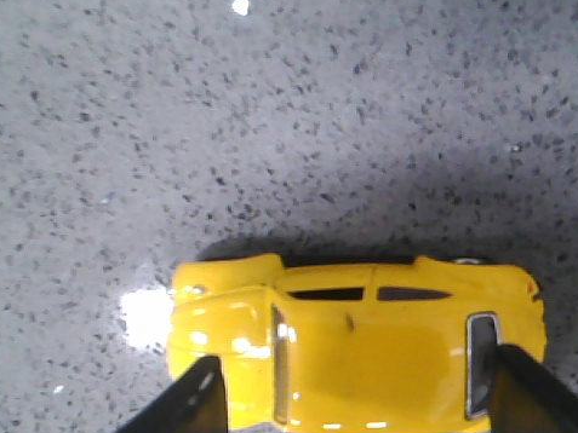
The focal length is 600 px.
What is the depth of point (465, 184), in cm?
17.3
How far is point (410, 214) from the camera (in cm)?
17.5
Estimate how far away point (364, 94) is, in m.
0.173
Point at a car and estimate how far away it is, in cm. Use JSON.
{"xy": [339, 350], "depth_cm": 14.3}
